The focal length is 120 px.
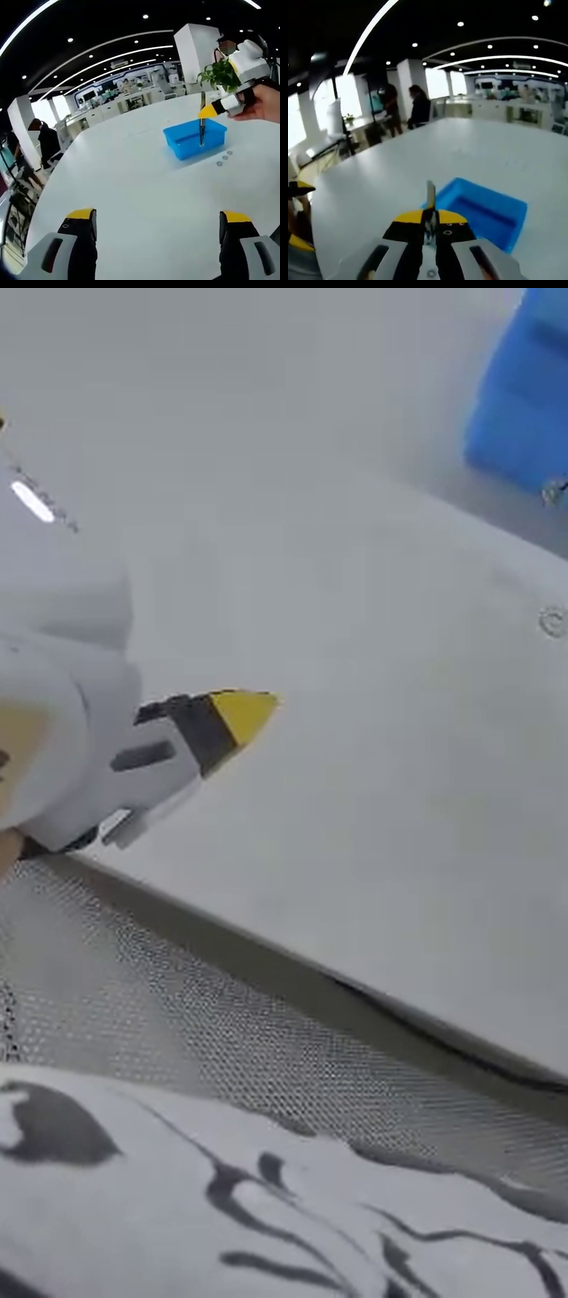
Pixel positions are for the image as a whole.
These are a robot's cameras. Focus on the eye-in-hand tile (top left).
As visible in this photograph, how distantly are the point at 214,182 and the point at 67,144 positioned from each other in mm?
1810

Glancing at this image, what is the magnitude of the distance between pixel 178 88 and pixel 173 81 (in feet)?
1.80

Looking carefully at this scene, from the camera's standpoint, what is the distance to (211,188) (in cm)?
20.7

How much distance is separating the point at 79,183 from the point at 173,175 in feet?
1.05

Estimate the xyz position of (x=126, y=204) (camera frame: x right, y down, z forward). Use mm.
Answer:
(-35, 143, 252)

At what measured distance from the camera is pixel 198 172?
26.1cm

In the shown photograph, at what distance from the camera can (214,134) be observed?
29.7 cm

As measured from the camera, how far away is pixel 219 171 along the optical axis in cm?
23.6

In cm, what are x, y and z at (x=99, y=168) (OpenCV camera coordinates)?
(-14.6, 10.0, 41.7)

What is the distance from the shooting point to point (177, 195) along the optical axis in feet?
0.75

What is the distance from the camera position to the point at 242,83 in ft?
0.48

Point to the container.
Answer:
(194, 139)

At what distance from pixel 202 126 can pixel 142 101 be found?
447.8 cm

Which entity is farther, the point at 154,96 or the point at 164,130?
the point at 154,96

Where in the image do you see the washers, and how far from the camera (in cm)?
(225, 157), 26.5 cm

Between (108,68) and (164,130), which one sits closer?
(164,130)

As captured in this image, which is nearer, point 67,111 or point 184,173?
point 184,173

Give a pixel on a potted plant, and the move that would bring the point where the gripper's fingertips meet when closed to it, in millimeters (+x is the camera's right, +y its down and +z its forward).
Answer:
(219, 72), offset (414, -467, 407)

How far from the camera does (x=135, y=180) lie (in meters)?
0.31

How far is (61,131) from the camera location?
4.834 ft
